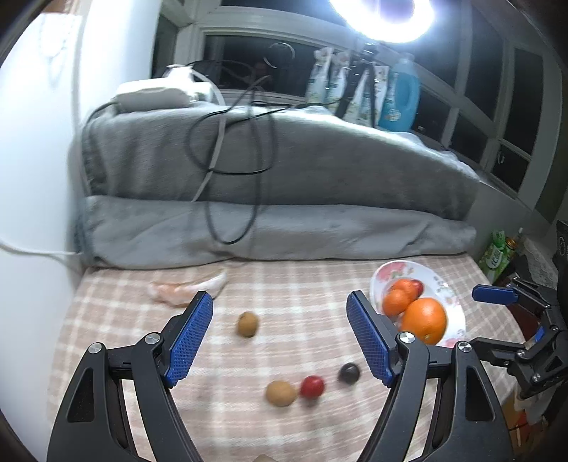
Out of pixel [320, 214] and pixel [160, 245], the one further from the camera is pixel [320, 214].
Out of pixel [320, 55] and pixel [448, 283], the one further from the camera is pixel [320, 55].
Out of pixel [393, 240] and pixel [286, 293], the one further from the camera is pixel [393, 240].
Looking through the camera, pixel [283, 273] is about 31.2 centimeters away.
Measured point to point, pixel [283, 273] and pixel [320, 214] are 10.2 centimeters apart.
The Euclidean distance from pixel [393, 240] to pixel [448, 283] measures 16.1 centimeters.
